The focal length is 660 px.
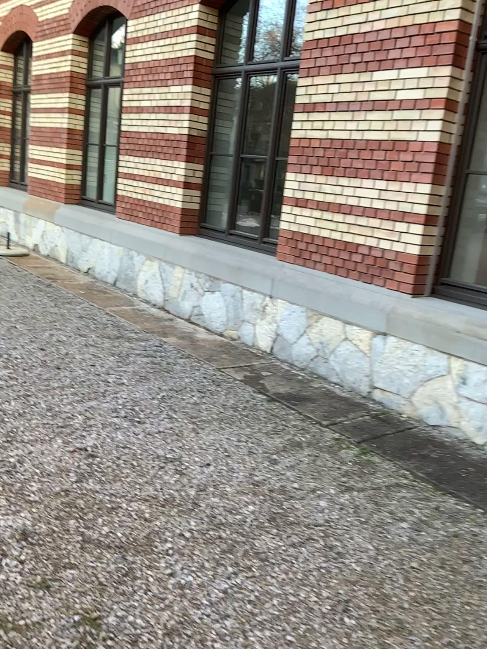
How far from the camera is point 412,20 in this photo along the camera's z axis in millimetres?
4527

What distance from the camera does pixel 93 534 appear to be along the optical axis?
2.80 m

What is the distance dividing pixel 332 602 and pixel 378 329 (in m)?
2.61

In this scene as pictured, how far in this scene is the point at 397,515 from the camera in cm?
323

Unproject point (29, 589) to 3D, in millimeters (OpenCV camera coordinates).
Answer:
(-776, 960, 2404)

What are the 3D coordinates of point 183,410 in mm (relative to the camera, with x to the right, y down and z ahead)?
(-392, 563, 4326)

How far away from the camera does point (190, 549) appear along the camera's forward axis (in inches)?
109

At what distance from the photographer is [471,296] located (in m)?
4.53

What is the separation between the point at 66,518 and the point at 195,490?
663mm

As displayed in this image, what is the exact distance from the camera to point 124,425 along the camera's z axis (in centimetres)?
397

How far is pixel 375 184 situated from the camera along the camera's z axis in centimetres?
486

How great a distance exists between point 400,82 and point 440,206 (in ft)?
3.07

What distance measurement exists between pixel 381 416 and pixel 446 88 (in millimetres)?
2277

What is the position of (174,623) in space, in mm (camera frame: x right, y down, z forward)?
(-241, 1045, 2307)

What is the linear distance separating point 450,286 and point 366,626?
9.59 ft

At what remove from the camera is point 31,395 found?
14.1ft

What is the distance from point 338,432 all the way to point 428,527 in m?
1.16

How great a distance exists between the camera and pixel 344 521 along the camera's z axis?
313 cm
